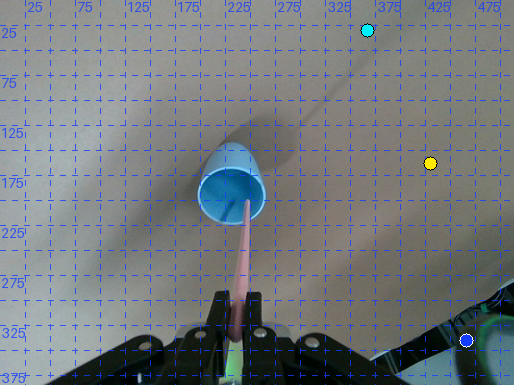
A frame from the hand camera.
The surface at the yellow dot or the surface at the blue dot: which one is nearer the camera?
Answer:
surface at the blue dot
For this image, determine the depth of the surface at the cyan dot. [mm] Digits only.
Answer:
368
